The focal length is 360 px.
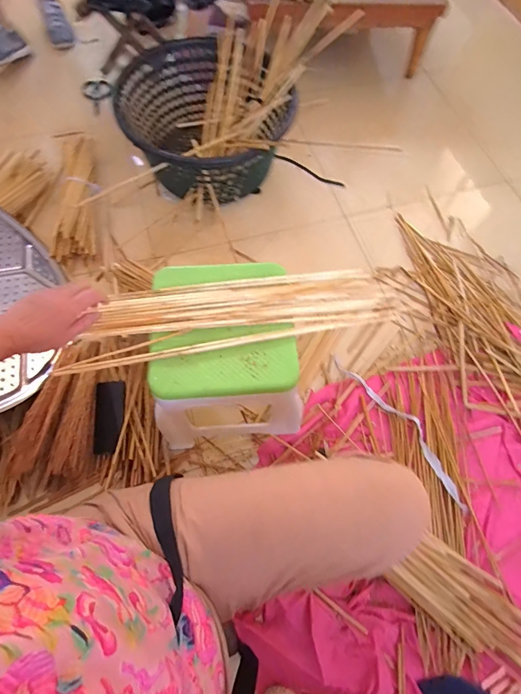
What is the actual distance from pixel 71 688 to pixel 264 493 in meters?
0.24

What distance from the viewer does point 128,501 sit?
0.47 metres

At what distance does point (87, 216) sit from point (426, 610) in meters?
1.24

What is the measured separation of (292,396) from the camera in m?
0.73

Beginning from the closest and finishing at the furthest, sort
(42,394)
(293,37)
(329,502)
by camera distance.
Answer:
(329,502)
(42,394)
(293,37)

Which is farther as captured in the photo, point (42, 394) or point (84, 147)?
point (84, 147)

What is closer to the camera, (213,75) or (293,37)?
(293,37)

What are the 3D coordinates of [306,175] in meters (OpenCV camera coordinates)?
(0.150, -0.563, 1.168)

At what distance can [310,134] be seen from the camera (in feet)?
4.05

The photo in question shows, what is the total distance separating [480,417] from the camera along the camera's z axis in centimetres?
85.8

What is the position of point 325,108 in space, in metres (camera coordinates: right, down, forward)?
(0.242, -0.894, 1.332)

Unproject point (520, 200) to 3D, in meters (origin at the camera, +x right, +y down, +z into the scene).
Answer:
(0.850, -0.479, 1.162)

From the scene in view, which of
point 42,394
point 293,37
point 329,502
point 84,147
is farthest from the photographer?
point 84,147

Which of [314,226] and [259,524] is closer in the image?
[259,524]

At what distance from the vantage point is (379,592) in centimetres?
71.2

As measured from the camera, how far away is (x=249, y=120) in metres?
1.04

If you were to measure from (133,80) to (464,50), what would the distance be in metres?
1.62

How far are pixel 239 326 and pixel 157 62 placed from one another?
0.99m

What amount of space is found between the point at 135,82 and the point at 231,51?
30.2cm

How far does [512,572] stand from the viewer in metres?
0.73

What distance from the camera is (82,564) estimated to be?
298 mm

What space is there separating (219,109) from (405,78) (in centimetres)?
84.2

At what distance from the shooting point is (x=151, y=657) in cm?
26.8
